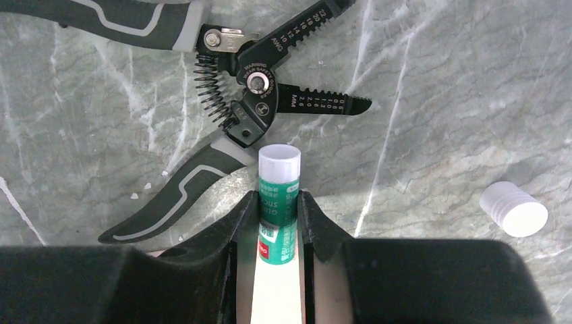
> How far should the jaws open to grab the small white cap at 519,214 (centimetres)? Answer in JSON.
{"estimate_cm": 2.0}
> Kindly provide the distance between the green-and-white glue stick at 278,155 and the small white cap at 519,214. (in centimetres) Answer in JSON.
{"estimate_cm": 11.4}
